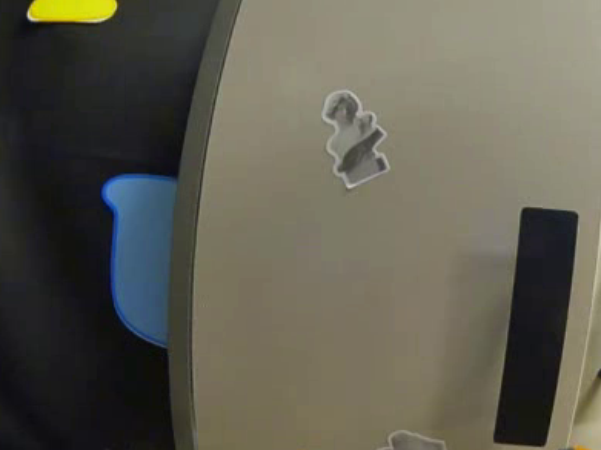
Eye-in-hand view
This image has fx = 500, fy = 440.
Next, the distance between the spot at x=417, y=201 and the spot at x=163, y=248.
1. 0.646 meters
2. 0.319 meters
1.
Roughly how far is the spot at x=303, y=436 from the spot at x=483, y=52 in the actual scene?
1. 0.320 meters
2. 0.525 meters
1.
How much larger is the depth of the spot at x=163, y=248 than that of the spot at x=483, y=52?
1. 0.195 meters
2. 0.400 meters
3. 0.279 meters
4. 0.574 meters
4.
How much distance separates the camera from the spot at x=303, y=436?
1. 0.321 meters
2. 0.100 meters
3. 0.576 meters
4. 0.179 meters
1.
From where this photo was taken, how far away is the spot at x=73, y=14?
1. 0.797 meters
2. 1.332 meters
1.
